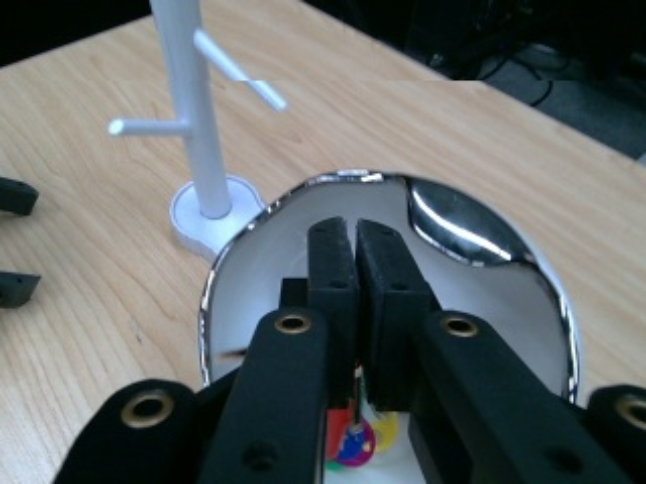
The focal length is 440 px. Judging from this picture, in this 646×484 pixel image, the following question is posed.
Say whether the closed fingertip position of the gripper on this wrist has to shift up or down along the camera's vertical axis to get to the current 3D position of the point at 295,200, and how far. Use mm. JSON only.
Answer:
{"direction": "up", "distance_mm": 23}

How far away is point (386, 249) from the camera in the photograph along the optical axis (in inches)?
3.73

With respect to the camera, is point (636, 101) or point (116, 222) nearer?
point (116, 222)

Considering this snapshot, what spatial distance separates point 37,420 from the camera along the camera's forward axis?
0.215 metres

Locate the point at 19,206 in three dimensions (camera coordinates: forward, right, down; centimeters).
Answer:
(28.6, -20.2, -2.4)

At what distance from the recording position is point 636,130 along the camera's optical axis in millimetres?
1393

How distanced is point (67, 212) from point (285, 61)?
0.236 meters

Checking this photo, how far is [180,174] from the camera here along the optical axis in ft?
1.053

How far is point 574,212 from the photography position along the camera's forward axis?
0.305 metres

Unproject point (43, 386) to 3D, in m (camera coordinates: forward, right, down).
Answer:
(0.225, -0.146, 0.075)

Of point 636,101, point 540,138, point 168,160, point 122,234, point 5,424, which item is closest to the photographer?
point 5,424

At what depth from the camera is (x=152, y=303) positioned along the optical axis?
255mm

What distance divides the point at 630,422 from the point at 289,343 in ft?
0.151

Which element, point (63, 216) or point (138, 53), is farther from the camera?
point (138, 53)

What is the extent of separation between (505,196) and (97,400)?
28.5 cm

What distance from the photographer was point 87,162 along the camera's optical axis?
1.071ft

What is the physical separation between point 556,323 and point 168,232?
23.2 centimetres

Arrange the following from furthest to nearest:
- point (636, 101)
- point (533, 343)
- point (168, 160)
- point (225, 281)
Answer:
point (636, 101)
point (168, 160)
point (225, 281)
point (533, 343)

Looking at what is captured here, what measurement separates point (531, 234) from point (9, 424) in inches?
12.58

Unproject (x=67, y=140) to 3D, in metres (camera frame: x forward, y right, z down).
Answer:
(0.342, -0.202, -0.081)

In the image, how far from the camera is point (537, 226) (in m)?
0.297

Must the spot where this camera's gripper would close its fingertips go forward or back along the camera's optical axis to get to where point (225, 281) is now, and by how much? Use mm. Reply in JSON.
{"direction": "forward", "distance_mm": 59}

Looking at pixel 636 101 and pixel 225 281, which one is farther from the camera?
pixel 636 101

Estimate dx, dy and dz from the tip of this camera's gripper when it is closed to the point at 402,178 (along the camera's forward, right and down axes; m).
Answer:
(0.045, 0.022, -0.029)

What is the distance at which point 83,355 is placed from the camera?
0.235 m

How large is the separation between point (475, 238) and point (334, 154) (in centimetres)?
21.1

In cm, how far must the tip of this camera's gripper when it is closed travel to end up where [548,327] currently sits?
7.4
